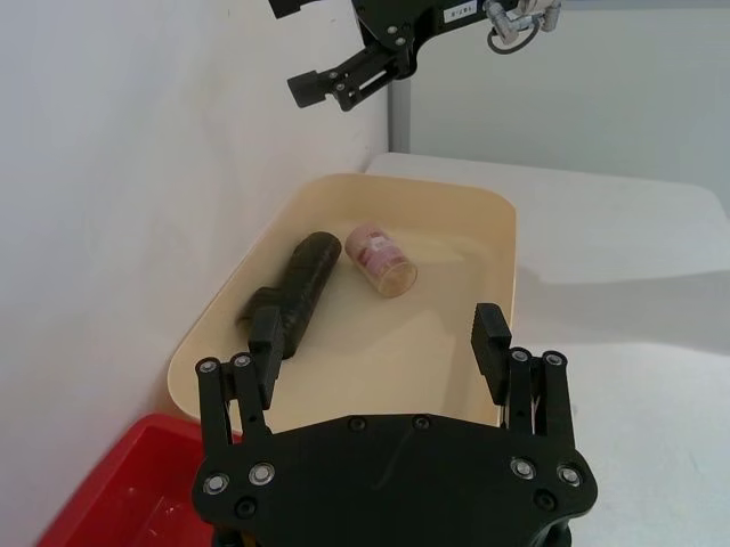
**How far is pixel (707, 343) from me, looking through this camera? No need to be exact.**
44 cm

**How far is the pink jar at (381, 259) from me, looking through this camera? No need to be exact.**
48 cm

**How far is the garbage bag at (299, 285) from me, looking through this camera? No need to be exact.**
44 cm

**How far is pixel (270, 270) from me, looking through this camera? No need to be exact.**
46 cm

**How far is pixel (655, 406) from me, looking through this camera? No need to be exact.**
39 cm

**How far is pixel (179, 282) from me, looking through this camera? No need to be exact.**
33 cm

